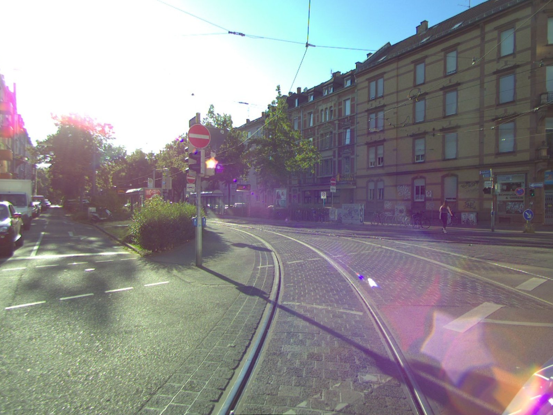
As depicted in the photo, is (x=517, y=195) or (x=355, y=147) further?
(x=355, y=147)

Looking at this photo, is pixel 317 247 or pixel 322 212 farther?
pixel 322 212

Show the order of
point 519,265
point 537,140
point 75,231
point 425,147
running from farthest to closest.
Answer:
point 425,147 → point 537,140 → point 75,231 → point 519,265

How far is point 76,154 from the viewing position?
45.3 metres

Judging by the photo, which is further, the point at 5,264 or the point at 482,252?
the point at 482,252

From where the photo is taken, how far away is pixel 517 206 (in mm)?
27105

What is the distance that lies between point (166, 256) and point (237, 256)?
2.21 metres

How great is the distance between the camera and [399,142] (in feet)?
118

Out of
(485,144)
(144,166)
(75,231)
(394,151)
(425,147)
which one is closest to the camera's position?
(75,231)

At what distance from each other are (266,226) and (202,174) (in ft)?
92.0

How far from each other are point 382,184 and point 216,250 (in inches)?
1212

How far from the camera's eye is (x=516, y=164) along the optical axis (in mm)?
26999

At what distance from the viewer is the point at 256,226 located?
71.2ft

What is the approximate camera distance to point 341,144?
141 ft

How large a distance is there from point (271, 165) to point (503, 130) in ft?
71.9

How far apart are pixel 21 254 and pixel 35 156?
42.0 meters

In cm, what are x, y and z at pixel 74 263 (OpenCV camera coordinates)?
(-516, 136, 866)

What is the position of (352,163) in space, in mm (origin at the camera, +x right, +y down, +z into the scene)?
(9188, -5080, 41570)

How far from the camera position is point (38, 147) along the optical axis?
44994 mm

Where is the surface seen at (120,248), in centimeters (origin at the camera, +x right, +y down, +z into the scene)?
(-550, 140, 1199)

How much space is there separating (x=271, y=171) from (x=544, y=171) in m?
23.6

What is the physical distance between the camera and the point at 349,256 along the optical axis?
363 inches

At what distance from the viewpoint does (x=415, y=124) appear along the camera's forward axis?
34456mm
